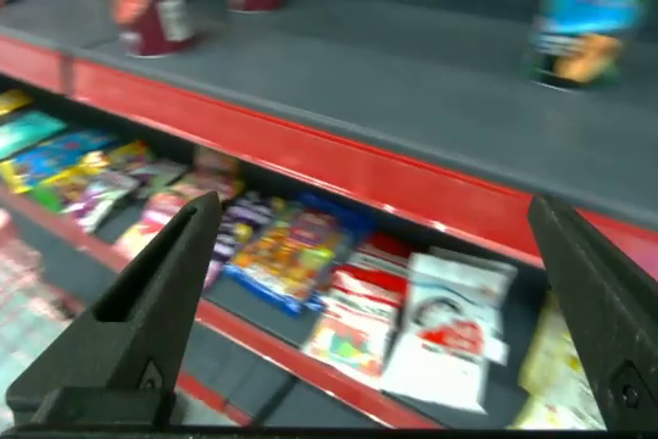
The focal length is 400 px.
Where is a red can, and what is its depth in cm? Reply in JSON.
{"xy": [154, 20], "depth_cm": 36.3}
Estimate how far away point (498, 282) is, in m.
0.634
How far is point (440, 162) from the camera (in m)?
0.259
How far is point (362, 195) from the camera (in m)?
0.292
